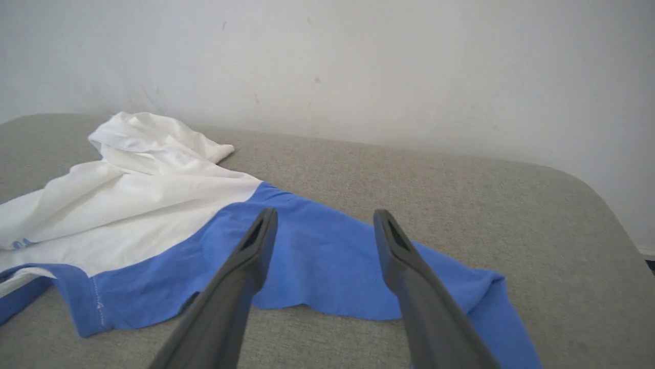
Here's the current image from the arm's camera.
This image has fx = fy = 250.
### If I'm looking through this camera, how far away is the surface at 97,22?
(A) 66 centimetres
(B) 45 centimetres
B

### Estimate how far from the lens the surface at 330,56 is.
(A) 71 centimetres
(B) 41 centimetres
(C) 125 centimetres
B

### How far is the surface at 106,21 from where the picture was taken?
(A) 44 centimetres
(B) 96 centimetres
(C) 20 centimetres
A

